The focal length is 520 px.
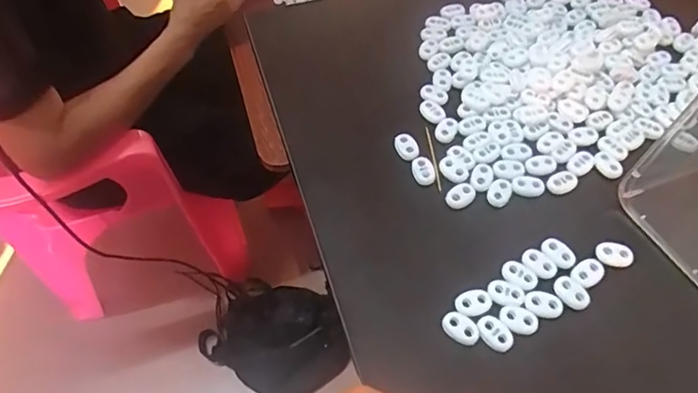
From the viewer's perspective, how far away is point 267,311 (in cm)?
107.6

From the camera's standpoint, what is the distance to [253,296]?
1093mm

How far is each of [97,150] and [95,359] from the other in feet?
1.92

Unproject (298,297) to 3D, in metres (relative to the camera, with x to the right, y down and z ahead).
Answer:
(-0.105, 0.212, 1.089)

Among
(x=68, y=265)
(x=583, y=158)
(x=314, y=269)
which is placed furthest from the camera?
(x=314, y=269)

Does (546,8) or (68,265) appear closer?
(546,8)

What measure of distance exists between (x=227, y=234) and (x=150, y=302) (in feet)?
0.86

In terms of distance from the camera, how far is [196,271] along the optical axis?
1.05 metres

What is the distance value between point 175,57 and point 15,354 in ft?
2.37

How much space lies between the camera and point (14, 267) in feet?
3.44

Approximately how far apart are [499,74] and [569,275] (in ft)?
0.57

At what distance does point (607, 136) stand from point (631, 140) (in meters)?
0.02

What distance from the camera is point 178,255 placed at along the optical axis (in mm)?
1004

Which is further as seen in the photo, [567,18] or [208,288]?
[208,288]

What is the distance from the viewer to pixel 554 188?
0.37 m

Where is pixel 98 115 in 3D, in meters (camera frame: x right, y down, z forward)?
(-0.317, -0.103, 0.655)

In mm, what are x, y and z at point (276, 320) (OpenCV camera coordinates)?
(-148, 256, 1065)

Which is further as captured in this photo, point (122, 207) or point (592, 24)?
point (122, 207)

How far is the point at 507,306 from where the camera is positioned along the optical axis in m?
0.32

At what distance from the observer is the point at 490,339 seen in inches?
12.04

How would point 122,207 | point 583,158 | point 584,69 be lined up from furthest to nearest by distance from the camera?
1. point 122,207
2. point 584,69
3. point 583,158

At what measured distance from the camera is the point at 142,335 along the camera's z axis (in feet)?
3.53

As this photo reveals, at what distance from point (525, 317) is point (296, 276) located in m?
0.89
